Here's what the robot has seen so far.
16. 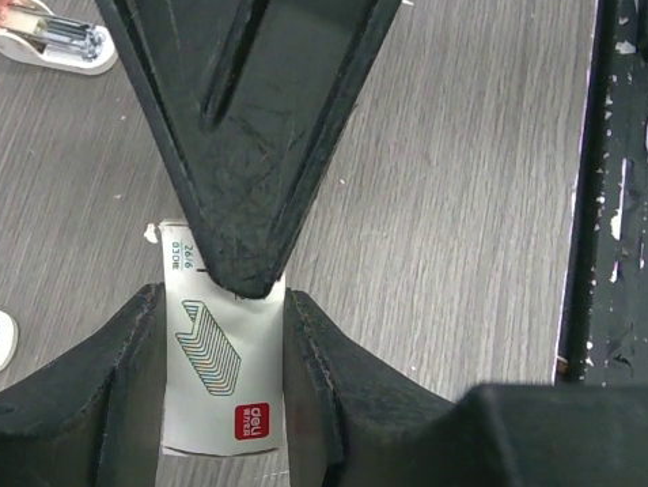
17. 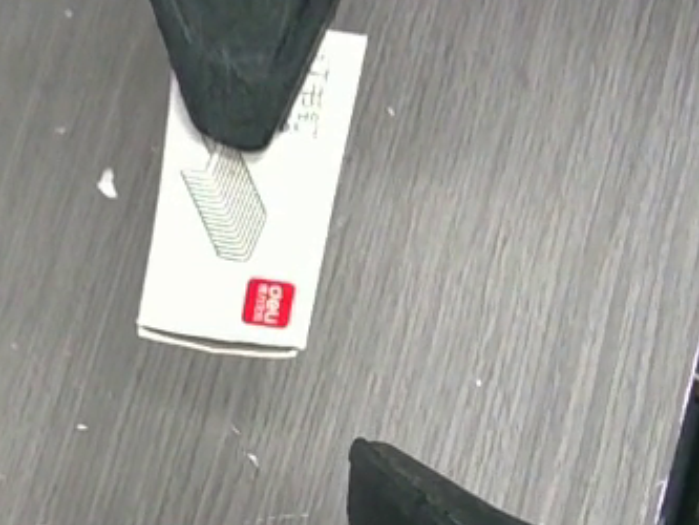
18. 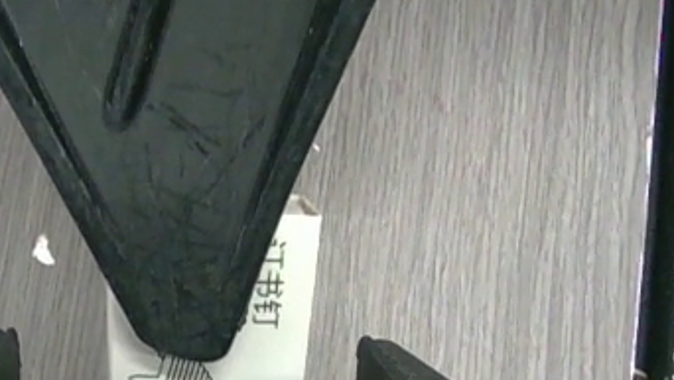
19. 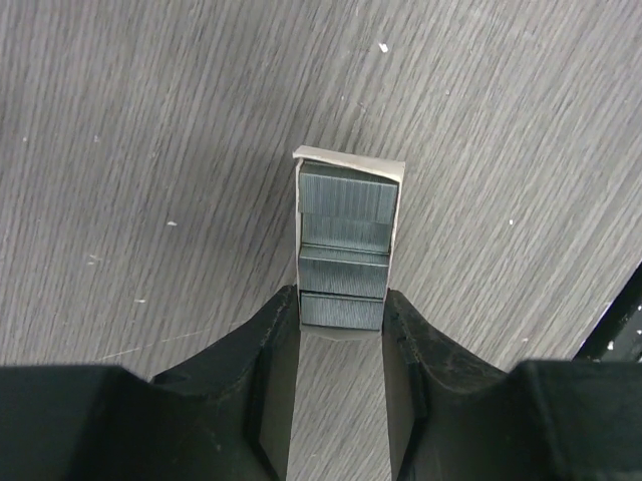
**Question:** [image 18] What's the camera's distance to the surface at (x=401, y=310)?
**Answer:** 27.5 centimetres

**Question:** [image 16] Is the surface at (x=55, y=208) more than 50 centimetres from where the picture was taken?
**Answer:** nope

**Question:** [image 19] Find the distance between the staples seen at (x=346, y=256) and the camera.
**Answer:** 12.5 centimetres

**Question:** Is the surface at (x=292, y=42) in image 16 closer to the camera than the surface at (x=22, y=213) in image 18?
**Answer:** yep

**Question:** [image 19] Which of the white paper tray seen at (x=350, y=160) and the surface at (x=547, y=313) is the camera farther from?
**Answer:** the surface at (x=547, y=313)

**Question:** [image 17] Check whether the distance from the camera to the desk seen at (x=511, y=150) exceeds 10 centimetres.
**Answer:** yep

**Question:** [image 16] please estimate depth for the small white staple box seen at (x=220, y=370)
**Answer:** 13.3 centimetres

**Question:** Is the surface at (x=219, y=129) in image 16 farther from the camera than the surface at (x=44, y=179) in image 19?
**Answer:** nope

